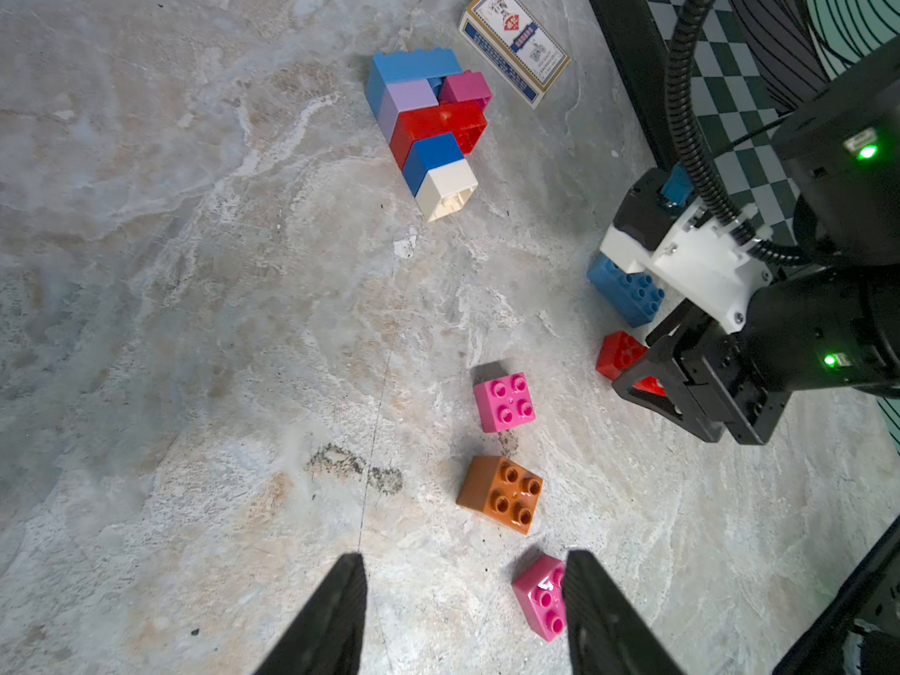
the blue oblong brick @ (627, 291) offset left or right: right: 136 millimeters
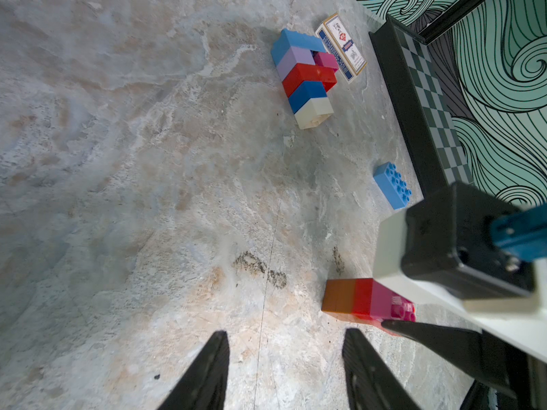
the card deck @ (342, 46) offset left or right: right: 89 millimeters
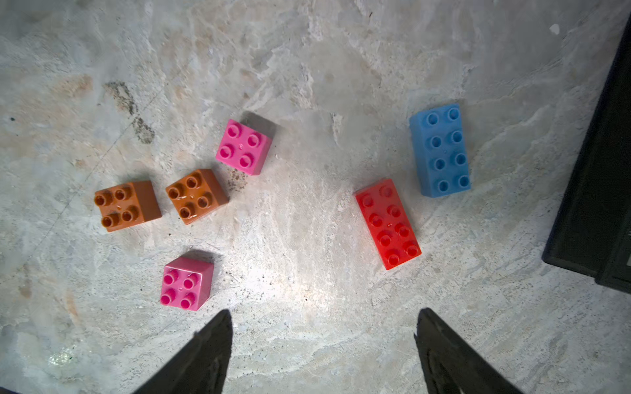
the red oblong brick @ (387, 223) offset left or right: right: 51 millimeters
